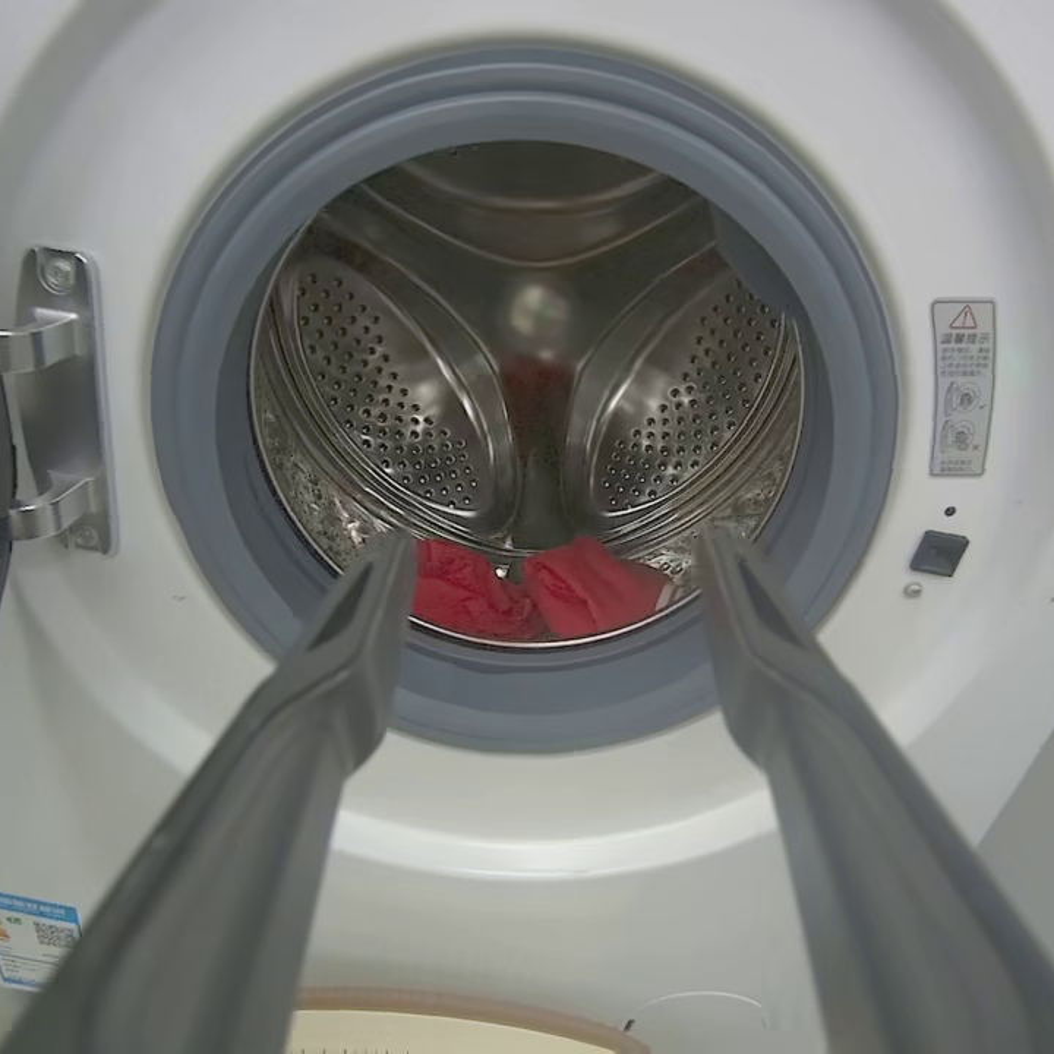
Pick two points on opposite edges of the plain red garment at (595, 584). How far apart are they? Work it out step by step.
Physical span ≈ 9.6 cm
Edges: (536, 607), (645, 565)
Span in the image = sqrt((645 - 536)^2 + (607 - 565)^2) = 117 px
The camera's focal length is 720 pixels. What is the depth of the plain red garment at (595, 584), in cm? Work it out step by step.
Depth = focal length * physical span / span in the image = 720 * 9.6 / 117 = 59.1 cm
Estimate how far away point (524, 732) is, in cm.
41.4
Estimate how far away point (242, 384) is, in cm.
35.6
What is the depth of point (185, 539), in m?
0.358
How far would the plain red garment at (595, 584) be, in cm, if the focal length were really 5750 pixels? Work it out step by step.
Depth = focal length * physical span / span in the image = 5750 * 9.6 / 117 = 471.8 cm
